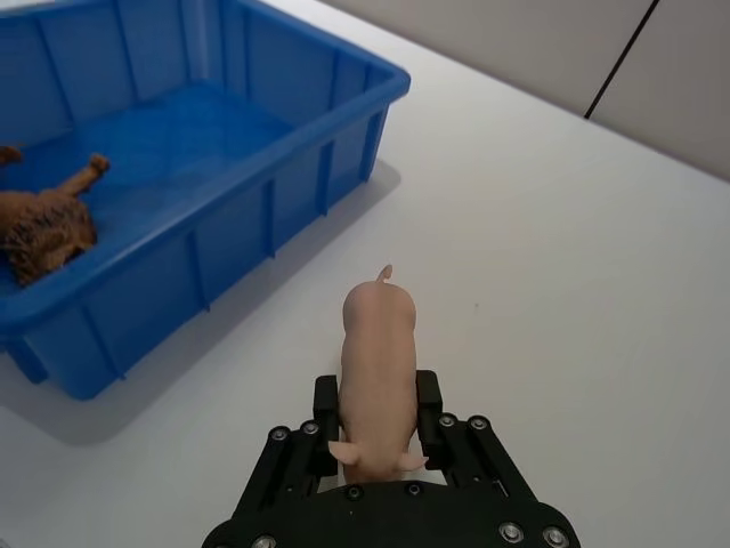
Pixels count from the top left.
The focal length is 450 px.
Prompt: Give a pixel on the blue box, and its distance along the optical axis in millimetres.
Response: (343,71), 277 millimeters

Prompt: Given 400 millimeters, is the pale pink doll at pixel (376,344) nearer the camera than that? Answer yes or no.
Response: yes

Prompt: For this image, determine the depth of the surface at (471,25). (Unit: millimetres)
Response: The surface at (471,25) sits about 447 millimeters away.

Prompt: Does this frame include the white table? Answer yes or no.
Response: yes

